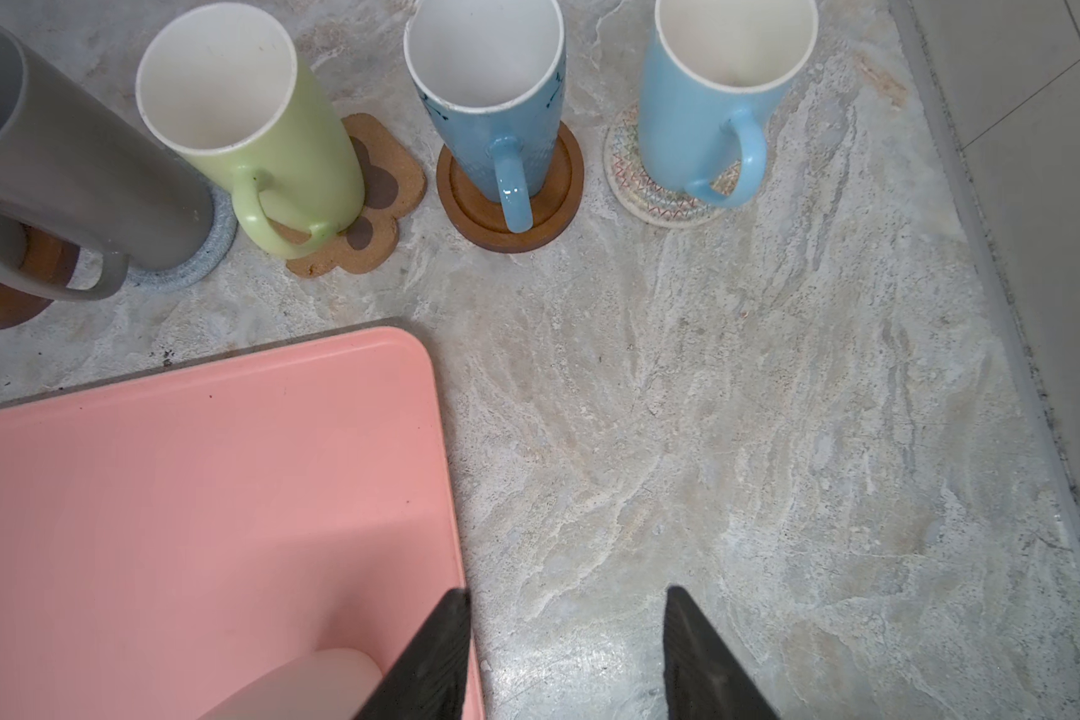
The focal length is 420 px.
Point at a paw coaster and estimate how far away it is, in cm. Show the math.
Location: (378, 192)
Opposite edges: (339, 267), (392, 135)
Size in the image = sqrt((392 - 339)**2 + (267 - 135)**2) = 142 px
Real size ~ 10.5 cm
Depth = focal length * real size / size in the image = 420 * 10.5 / 142 = 31.1 cm
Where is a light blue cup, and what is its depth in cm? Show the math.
Location: (699, 113)
Opposite edges: (644, 64), (788, 92)
Size in the image = sqrt((788 - 644)**2 + (92 - 64)**2) = 147 px
Real size ~ 7.6 cm
Depth = focal length * real size / size in the image = 420 * 7.6 / 147 = 21.7 cm
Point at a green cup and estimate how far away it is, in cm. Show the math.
Location: (287, 154)
Opposite edges: (194, 167), (321, 88)
Size in the image = sqrt((321 - 194)**2 + (167 - 88)**2) = 150 px
Real size ~ 7.5 cm
Depth = focal length * real size / size in the image = 420 * 7.5 / 150 = 21.0 cm
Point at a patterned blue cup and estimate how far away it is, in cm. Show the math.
Location: (492, 129)
Opposite edges: (416, 93), (563, 100)
Size in the image = sqrt((563 - 416)**2 + (100 - 93)**2) = 147 px
Real size ~ 7.5 cm
Depth = focal length * real size / size in the image = 420 * 7.5 / 147 = 21.4 cm
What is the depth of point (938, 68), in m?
0.38
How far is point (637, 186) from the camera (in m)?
0.32
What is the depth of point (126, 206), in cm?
26.3
